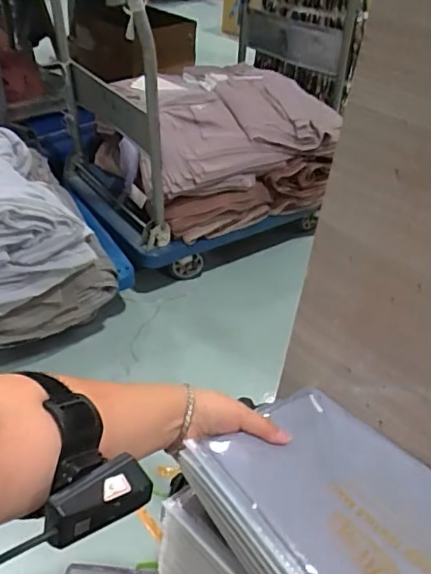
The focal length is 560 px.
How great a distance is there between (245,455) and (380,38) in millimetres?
361

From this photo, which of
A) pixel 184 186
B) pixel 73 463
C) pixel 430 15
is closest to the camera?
pixel 73 463

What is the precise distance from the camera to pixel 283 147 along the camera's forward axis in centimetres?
148.8

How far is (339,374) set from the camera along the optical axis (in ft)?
1.92

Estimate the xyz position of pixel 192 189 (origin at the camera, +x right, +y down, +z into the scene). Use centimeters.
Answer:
(-6.0, -25.0, 143.8)

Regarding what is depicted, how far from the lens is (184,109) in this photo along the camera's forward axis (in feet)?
4.93

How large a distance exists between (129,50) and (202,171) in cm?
111.1

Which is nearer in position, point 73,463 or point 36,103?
point 73,463

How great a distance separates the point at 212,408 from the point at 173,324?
103.2 centimetres

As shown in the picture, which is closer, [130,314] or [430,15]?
[430,15]

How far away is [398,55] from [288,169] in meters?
1.10

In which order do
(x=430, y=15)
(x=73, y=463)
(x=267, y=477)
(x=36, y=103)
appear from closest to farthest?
(x=73, y=463) → (x=430, y=15) → (x=267, y=477) → (x=36, y=103)

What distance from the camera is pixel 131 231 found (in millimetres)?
1529

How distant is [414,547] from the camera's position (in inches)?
18.64

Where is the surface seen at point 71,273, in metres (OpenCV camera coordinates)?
(-0.317, -0.030, 1.205)

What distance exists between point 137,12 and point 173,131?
0.42 metres

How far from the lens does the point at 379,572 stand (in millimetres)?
449

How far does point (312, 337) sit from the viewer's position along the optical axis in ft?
1.94

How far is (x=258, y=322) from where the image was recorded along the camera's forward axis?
4.915ft

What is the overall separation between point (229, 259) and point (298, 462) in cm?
123.6

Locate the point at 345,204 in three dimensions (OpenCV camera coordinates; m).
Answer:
(0.111, -0.071, 0.499)

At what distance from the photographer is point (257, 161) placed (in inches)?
56.44
